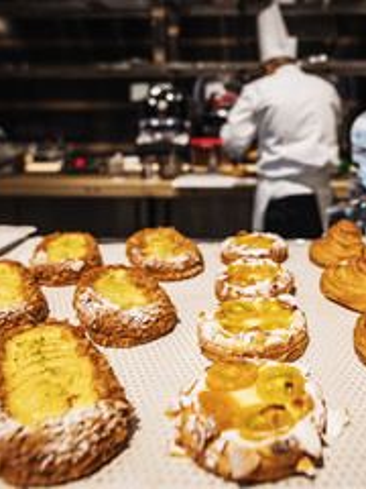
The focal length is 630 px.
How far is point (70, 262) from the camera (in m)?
0.778
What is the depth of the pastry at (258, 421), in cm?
42.6
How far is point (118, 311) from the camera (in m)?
0.620
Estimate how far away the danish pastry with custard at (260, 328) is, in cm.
58.3
